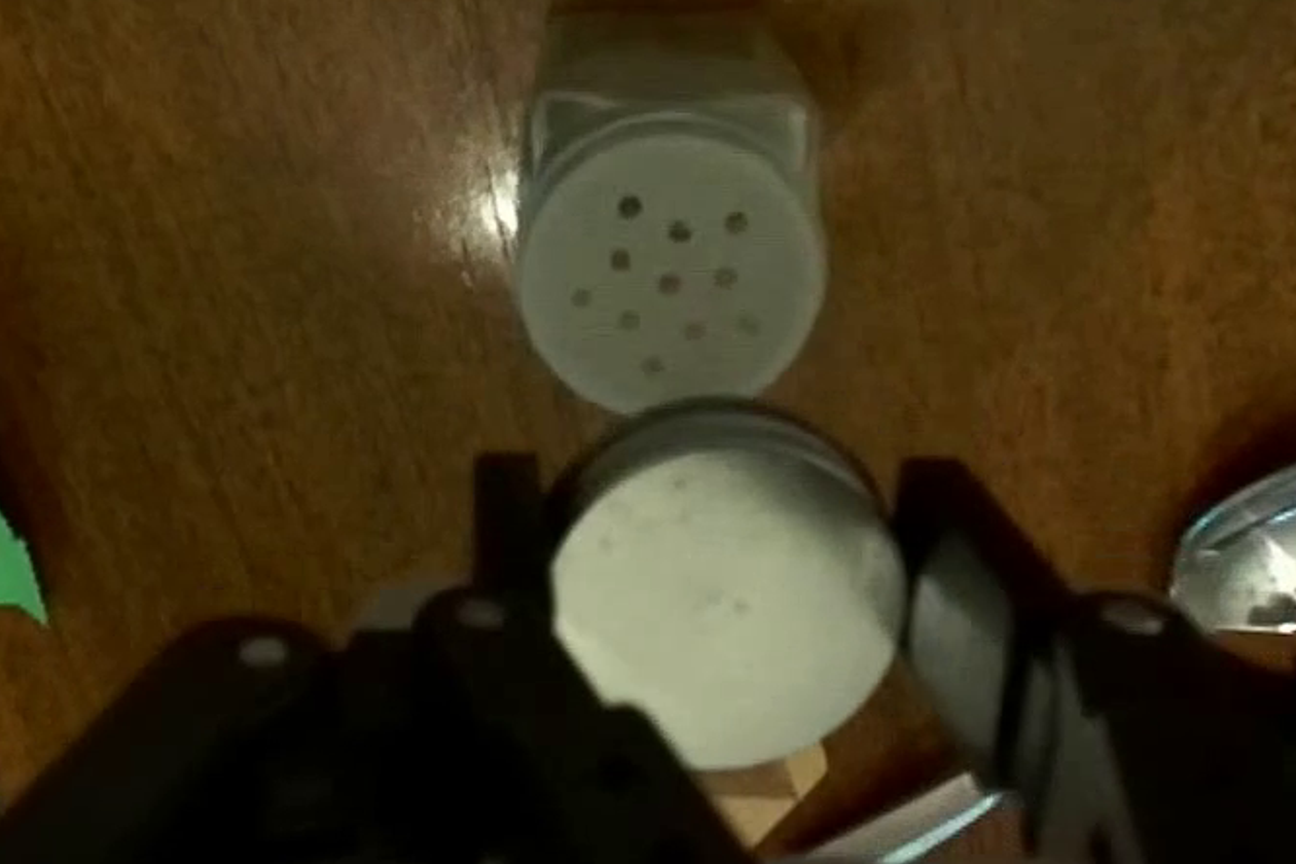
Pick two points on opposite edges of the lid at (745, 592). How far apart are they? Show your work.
Physical span ~ 4.3 cm
Edge pixels: (585, 465), (872, 693)
Span in pixels = sqrt((872 - 585)**2 + (693 - 465)**2) = 367 px
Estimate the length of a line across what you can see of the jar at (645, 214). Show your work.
Physical span ~ 3.8 cm
Edge pixels: (516, 214), (820, 214)
Span in pixels = 820 - 516 = 304 px
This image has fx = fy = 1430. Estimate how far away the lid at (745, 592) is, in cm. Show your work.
Distance from the camera = focal length * physical span / span in pixels = 1430 * 4.3 / 367 = 16.8 cm
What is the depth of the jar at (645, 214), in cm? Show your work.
Distance from the camera = focal length * physical span / span in pixels = 1430 * 3.8 / 304 = 17.9 cm
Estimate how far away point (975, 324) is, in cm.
29.0
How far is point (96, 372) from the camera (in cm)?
31.4
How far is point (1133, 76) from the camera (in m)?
0.268
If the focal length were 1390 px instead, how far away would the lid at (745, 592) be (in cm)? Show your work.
Distance from the camera = focal length * physical span / span in pixels = 1390 * 4.3 / 367 = 16.3 cm
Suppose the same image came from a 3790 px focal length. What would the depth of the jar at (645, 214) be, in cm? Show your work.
Distance from the camera = focal length * physical span / span in pixels = 3790 * 3.8 / 304 = 47.4 cm
